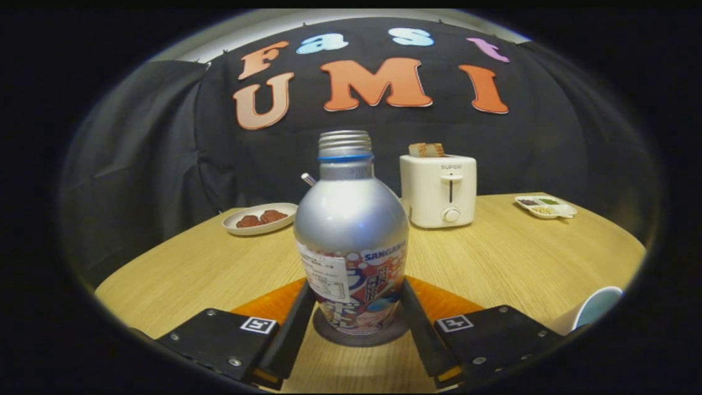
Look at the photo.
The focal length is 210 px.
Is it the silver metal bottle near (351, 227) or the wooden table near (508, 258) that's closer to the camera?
The silver metal bottle.
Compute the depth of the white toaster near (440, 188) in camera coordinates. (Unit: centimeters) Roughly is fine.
38 centimeters.
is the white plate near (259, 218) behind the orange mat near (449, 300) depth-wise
Yes.
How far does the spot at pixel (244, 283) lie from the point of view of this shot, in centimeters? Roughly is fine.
27 centimeters.
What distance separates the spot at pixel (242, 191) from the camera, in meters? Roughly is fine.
0.99 meters.
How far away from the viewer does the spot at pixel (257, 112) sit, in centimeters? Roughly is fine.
83 centimeters.
